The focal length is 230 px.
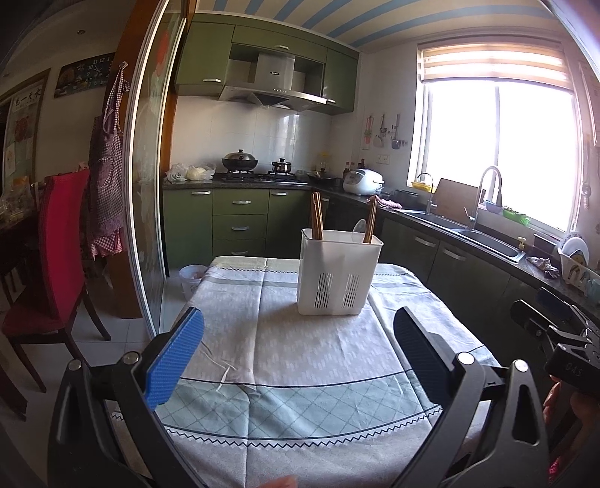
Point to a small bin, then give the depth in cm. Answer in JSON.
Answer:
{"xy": [191, 277], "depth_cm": 156.9}

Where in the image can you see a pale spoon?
(359, 227)

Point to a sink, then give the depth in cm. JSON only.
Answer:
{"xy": [488, 240], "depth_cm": 99.9}

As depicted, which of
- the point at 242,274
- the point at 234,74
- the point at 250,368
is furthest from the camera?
the point at 234,74

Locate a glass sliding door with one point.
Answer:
[150,187]

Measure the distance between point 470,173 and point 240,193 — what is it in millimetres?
1790

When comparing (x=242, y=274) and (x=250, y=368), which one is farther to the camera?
(x=242, y=274)

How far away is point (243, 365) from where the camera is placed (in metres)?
0.30

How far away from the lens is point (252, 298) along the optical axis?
0.47 metres

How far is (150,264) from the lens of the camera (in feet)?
3.69

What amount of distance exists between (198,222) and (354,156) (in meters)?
1.61

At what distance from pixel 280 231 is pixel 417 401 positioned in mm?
1869

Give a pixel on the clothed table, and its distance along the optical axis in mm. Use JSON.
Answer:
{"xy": [300, 356], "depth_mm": 333}

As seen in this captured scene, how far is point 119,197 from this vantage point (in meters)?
0.87

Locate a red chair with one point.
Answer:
(56, 240)

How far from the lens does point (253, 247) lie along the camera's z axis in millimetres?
1998

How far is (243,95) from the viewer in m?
1.73

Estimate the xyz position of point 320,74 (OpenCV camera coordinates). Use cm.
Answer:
(22.5, -170.1, 182.0)

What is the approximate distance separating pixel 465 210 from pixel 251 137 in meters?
1.99

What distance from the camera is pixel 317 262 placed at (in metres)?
0.39

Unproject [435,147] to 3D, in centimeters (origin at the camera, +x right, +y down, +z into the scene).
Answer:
(112.7, -80.5, 152.7)

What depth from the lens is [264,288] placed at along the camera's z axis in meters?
0.52

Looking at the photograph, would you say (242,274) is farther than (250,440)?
Yes
